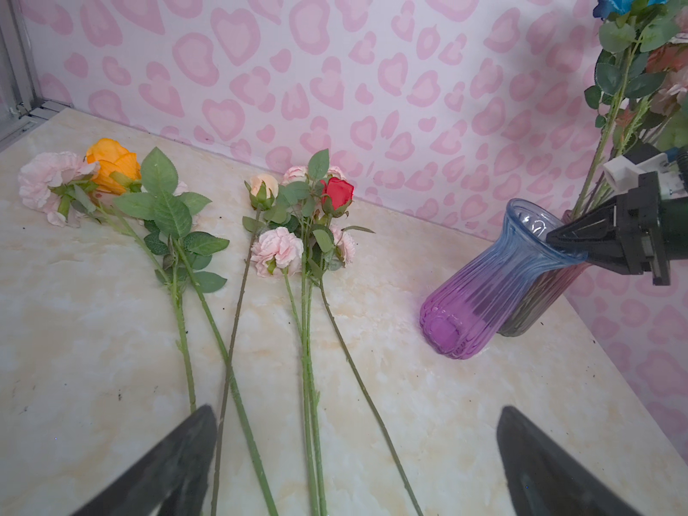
<question>Locate any flower stems and estimate the distance from the camera (cm).</question>
<answer>309,392, 33 centimetres</answer>
